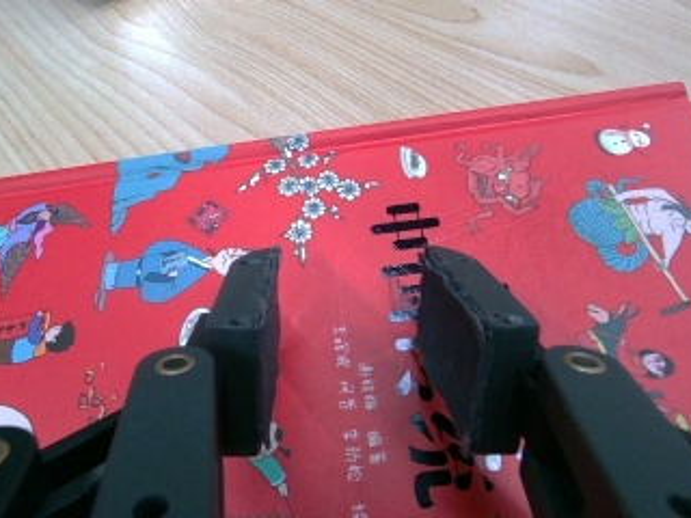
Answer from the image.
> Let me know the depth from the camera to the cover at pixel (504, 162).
13.7 centimetres
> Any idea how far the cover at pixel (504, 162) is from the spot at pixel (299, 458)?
9.7 centimetres
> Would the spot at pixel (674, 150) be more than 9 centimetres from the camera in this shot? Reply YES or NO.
YES
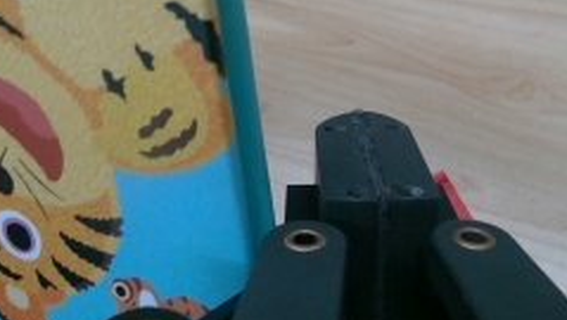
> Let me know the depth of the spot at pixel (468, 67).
27.1 centimetres
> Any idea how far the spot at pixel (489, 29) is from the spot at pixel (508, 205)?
10.9 centimetres
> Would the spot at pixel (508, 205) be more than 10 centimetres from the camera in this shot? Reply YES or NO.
YES
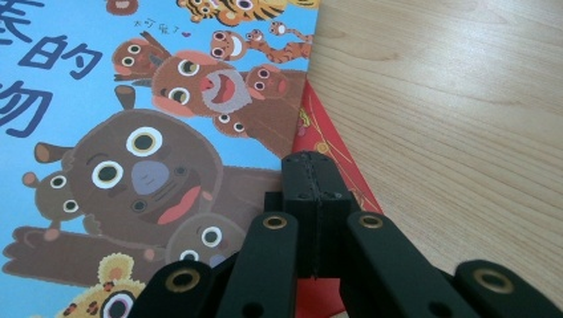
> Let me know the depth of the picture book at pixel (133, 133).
9.3 centimetres
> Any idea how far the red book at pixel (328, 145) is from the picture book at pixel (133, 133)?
7.5 centimetres
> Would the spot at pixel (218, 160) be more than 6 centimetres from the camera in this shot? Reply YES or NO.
YES
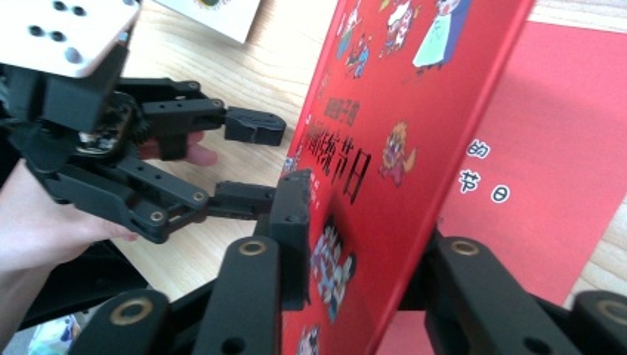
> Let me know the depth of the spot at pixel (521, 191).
17.0 centimetres
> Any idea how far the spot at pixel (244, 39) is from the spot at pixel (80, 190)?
15.6 centimetres
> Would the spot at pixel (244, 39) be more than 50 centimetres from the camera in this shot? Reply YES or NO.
NO
